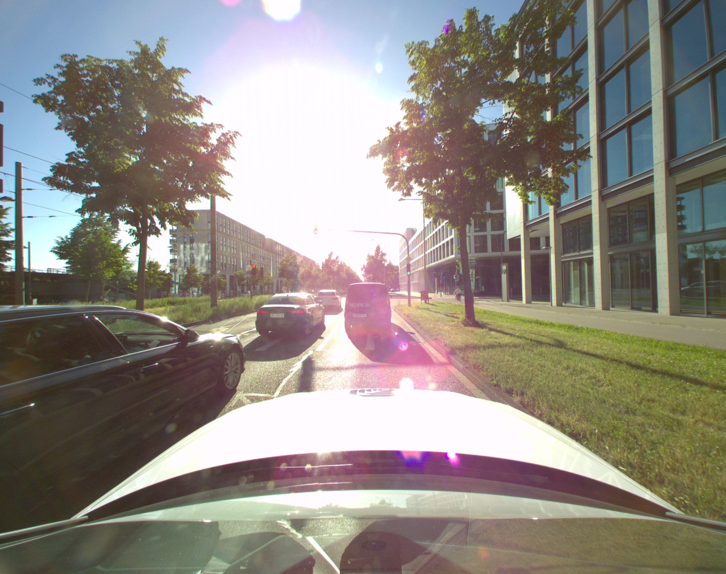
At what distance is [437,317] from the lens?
500 inches

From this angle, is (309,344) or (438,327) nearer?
(309,344)

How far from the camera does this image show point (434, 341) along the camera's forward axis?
7.25 m

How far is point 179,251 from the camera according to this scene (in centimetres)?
7843

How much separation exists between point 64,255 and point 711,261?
51554 mm

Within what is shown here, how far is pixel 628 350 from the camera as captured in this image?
6.01 m

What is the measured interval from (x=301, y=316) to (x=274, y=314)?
2.65ft

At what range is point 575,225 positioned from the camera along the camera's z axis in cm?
2380

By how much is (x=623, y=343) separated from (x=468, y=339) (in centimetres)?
387

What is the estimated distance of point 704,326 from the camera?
9.69 metres

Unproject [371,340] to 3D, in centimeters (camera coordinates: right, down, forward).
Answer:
(11, 159, 791)

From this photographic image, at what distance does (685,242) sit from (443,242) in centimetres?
3895

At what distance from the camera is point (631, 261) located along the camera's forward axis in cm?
1708

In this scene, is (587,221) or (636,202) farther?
(587,221)

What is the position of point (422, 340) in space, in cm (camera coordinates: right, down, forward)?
(164, 163, 820)

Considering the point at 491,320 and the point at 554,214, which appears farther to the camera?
the point at 554,214

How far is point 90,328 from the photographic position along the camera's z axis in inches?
88.9

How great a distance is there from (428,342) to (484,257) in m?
46.1

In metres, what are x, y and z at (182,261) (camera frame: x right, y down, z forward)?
(-53.61, -6.74, 78.34)

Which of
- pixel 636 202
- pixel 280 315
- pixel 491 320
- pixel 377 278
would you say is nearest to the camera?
pixel 280 315

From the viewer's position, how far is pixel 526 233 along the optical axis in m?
25.1

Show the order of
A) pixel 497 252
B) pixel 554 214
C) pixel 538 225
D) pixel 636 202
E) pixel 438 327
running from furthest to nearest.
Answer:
pixel 497 252
pixel 538 225
pixel 554 214
pixel 636 202
pixel 438 327

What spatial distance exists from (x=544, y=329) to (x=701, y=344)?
3437mm
